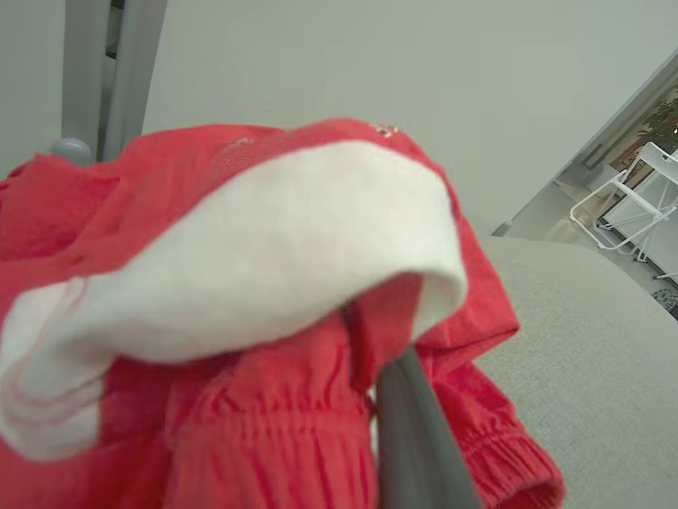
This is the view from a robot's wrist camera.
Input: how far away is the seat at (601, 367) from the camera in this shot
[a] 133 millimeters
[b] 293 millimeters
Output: b
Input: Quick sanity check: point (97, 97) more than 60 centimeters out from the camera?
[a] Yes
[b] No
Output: b
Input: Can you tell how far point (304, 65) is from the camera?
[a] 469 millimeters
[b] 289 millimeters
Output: a
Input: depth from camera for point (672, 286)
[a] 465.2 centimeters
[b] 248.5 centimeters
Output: b
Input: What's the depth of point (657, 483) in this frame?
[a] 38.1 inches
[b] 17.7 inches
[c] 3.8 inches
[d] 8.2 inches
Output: d
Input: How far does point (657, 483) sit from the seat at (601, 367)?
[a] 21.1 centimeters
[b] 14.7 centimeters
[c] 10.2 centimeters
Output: c
